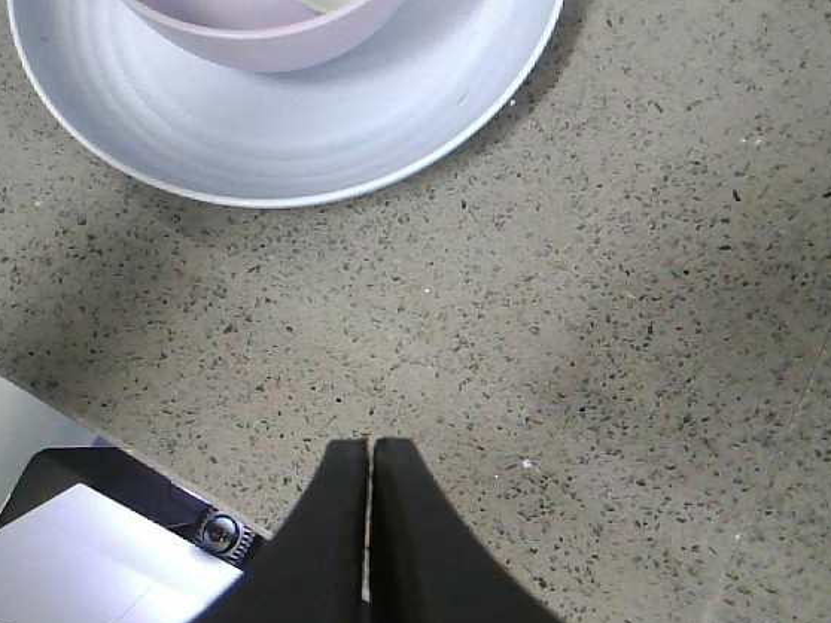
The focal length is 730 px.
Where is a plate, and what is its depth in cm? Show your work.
Pixel: (210, 131)
Edges: (37, 90), (514, 90)
Size in pixels = 514 - 37 = 477 px
True size ~ 17.4 cm
Distance from the camera = focal length * true size / size in pixels = 730 * 17.4 / 477 = 26.6 cm
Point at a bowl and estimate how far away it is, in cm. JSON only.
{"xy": [216, 42], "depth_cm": 24.7}
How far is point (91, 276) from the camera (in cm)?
28.4
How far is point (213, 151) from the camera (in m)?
0.286
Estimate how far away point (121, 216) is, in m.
0.291
